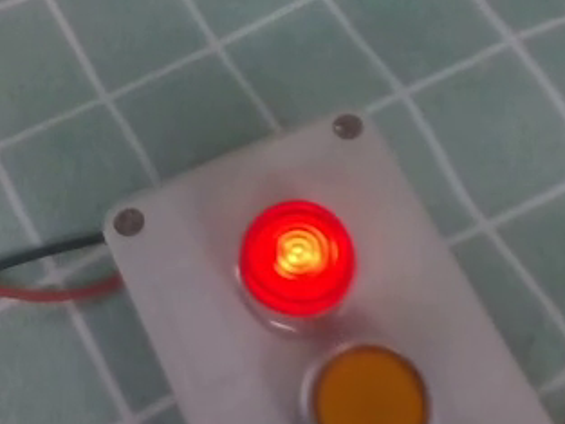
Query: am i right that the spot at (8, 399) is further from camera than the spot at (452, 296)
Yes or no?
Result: yes
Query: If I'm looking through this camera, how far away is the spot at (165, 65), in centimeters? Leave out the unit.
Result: 36.0
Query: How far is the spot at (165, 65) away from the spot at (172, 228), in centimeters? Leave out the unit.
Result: 10.9
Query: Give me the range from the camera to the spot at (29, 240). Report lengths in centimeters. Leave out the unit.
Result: 33.4
